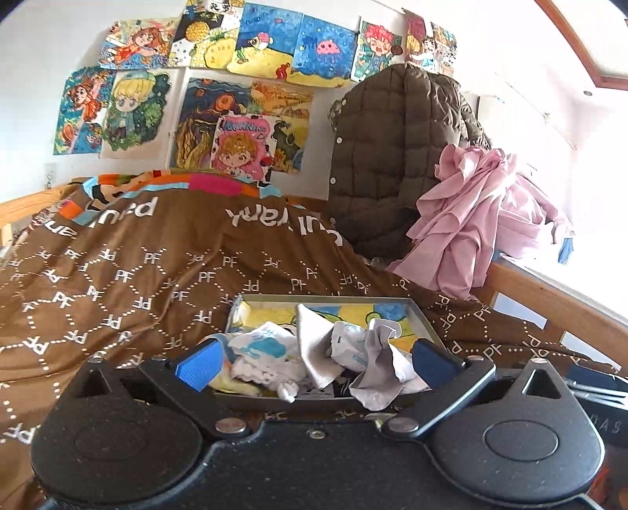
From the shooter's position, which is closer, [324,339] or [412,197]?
[324,339]

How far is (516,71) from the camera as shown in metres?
1.335

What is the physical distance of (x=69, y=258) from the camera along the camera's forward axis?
42.9 cm

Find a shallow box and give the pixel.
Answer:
[422,320]

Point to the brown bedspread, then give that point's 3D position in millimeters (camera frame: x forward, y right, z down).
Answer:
(118, 283), at (452, -368, 23)

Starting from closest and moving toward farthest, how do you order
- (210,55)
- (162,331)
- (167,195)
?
(162,331)
(167,195)
(210,55)

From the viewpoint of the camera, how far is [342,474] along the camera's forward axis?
1.81 inches

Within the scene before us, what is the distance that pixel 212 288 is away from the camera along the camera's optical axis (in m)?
0.546

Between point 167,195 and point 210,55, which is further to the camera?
point 210,55

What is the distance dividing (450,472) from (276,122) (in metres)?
1.205

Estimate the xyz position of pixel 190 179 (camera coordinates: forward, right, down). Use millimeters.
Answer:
(726, -348, -252)

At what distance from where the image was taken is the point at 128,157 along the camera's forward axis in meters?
0.899

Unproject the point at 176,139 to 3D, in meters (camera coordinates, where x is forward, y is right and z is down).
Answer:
(0.947, -0.540, -0.503)

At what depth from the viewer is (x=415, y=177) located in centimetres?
73.6

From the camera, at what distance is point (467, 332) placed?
1.452 ft

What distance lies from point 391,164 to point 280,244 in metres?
0.415

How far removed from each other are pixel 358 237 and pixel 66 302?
76.4cm

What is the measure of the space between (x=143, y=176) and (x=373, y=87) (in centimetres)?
83.7

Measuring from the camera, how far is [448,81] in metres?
0.754
